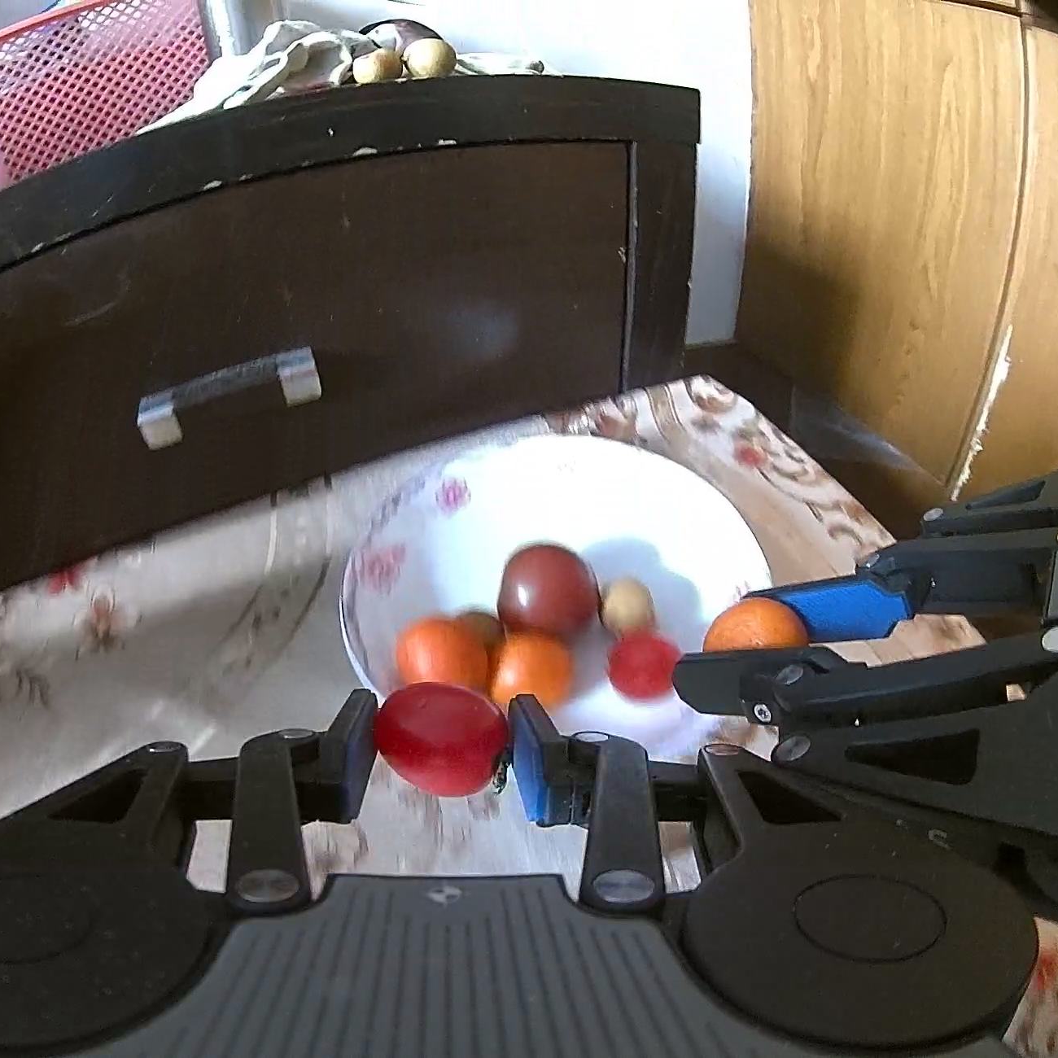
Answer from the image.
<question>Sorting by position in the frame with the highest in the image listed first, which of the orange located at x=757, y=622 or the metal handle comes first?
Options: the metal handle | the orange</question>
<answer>the metal handle</answer>
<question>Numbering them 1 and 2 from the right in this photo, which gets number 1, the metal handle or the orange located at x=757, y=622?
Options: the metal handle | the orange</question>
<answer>the orange</answer>
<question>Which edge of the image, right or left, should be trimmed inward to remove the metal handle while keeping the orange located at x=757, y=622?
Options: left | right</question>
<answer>left</answer>
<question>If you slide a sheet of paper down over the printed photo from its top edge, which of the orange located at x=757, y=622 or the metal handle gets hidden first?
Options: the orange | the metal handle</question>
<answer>the metal handle</answer>
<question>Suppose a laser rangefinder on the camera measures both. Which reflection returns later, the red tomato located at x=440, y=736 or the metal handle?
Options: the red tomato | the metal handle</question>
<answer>the metal handle</answer>
